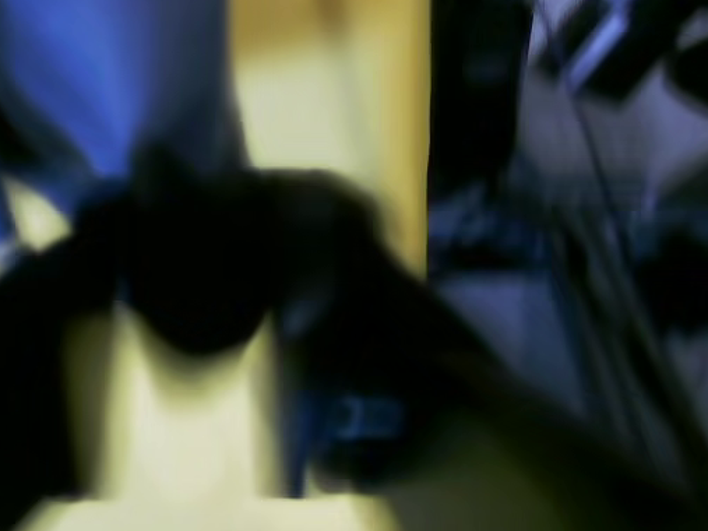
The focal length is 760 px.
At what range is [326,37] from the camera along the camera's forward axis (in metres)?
0.171

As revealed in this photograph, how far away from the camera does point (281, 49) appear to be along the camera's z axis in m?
0.173

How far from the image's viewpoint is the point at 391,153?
0.189m

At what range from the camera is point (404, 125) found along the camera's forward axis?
0.185 m

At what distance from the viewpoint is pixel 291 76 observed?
0.177 metres
